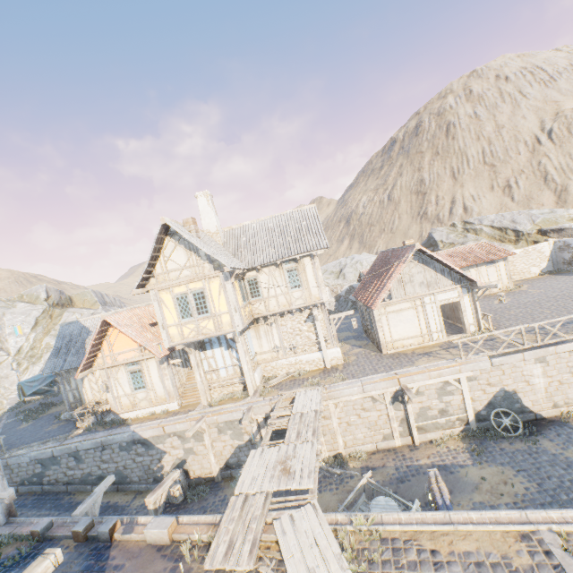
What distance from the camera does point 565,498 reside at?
377 inches

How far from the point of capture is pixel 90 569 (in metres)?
7.43

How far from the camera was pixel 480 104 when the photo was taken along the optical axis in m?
69.3

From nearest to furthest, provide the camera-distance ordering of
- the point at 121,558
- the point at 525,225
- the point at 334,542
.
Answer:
the point at 334,542
the point at 121,558
the point at 525,225

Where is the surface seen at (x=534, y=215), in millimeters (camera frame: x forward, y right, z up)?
(31328, 27069, 7783)

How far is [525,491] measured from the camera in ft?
33.3

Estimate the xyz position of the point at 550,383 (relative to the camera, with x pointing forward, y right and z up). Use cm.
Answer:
(1339, 1232, -454)

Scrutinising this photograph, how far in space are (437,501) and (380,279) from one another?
1312 cm

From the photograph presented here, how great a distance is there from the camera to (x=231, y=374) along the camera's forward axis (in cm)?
1667

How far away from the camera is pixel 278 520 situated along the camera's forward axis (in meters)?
7.25

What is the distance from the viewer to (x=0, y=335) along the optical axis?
35312 millimetres

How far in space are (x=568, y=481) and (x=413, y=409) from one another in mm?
5446

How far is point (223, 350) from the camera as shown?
16.6m

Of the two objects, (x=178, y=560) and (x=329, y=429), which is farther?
(x=329, y=429)

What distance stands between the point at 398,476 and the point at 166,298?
13.3 meters

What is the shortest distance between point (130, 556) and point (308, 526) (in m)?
4.87

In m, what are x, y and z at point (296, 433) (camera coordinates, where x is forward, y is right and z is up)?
(10.83, 0.39, -5.57)

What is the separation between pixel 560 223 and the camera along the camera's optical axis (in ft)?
99.7

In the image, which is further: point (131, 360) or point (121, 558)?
point (131, 360)

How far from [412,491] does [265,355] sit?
9956 mm

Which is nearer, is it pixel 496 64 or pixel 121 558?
pixel 121 558

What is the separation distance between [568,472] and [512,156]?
210 feet

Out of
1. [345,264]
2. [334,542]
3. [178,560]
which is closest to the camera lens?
[334,542]
